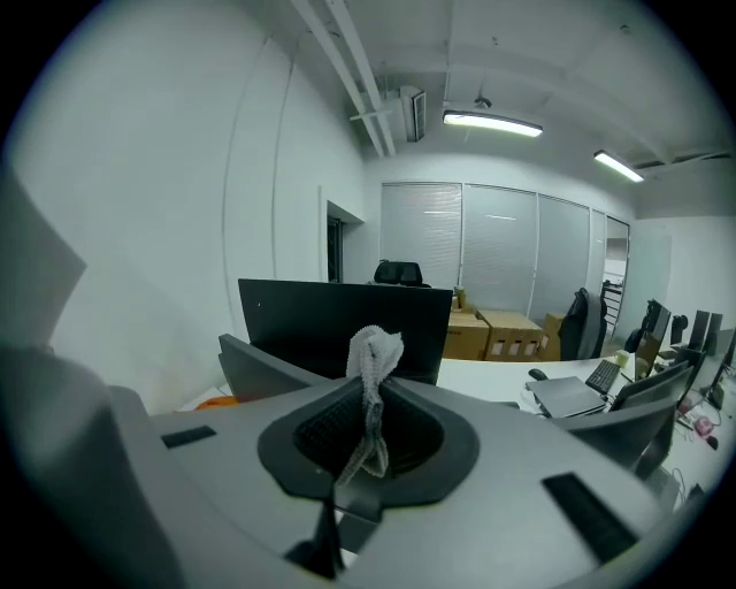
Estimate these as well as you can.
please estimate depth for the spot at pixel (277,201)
35.8 inches
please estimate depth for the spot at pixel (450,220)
88.4 inches
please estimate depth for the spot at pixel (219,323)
24.9 inches
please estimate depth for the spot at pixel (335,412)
2.9 inches
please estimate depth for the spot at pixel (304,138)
39.7 inches
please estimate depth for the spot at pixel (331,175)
58.3 inches
